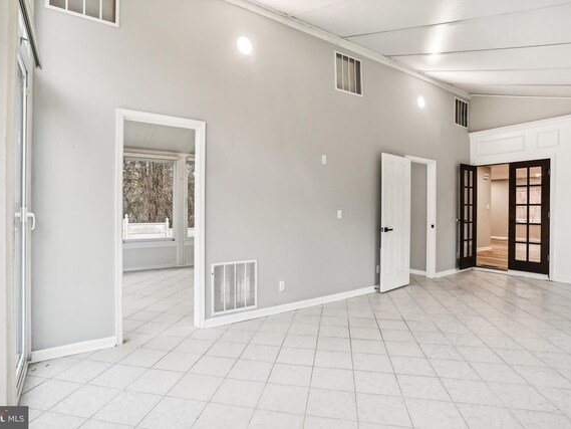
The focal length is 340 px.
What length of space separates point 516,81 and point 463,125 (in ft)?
4.53

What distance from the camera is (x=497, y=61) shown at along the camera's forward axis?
4441 millimetres

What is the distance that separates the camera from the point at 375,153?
16.2 ft

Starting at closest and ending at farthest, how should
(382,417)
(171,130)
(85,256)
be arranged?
1. (382,417)
2. (85,256)
3. (171,130)

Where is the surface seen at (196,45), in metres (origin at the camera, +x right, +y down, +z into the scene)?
(-0.88, -1.66, 3.33)

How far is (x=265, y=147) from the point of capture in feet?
12.5

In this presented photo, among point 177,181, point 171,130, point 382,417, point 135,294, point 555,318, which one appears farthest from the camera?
point 177,181

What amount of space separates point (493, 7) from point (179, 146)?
16.8 feet

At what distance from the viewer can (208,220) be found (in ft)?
11.2

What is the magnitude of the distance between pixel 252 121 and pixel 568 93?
16.6 ft

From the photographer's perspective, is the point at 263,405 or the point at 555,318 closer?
the point at 263,405

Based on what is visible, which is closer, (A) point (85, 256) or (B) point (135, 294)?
(A) point (85, 256)

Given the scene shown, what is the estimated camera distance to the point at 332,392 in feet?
7.35

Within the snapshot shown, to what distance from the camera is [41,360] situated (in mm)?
2638

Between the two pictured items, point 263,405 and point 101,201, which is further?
point 101,201

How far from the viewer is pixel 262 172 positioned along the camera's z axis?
12.4 feet

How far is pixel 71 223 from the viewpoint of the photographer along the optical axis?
109 inches

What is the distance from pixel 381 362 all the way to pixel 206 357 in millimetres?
1414

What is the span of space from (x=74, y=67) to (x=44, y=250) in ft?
4.91

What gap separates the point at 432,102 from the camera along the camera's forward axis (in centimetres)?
582

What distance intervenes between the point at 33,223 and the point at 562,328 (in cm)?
493

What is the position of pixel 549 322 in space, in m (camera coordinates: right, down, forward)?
(2.82, 1.15, 3.67)

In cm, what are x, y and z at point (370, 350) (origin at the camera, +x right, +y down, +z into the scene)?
(73, 117, 293)
